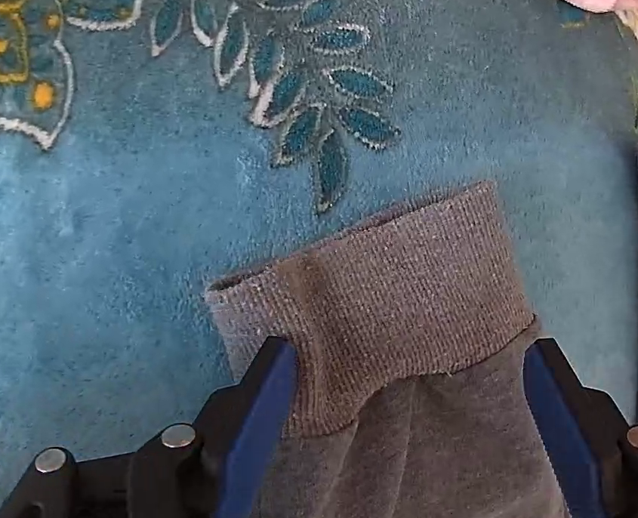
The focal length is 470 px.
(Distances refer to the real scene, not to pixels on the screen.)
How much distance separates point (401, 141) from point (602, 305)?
154 millimetres

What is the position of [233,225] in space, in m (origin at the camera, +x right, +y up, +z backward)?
(-0.026, 0.010, -0.141)

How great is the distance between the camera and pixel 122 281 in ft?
0.415

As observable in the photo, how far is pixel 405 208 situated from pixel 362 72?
5.3cm

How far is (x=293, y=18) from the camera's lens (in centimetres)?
14.9

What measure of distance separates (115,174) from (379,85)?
3.93 inches

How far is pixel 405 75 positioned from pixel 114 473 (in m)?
0.164

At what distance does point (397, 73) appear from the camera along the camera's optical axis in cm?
16.8

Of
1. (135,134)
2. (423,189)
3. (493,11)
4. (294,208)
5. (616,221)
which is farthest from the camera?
(616,221)

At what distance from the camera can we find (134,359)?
12.7 cm

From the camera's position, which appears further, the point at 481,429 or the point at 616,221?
the point at 616,221

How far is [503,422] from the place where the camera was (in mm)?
160

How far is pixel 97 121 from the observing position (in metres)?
0.122

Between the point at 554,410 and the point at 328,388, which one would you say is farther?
the point at 328,388

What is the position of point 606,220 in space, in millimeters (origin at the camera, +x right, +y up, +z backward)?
(161, 20, -225)

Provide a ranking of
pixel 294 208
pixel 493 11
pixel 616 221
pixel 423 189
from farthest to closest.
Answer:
pixel 616 221 > pixel 493 11 > pixel 423 189 > pixel 294 208

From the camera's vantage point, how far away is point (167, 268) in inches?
5.20

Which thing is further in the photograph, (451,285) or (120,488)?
(451,285)

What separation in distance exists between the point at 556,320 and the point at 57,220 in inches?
8.36

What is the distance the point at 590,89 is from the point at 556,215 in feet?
0.304

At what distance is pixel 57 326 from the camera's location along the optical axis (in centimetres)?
11.8

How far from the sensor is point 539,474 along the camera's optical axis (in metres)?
0.168

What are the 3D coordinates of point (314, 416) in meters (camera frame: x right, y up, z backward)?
(-0.003, -0.047, -0.134)
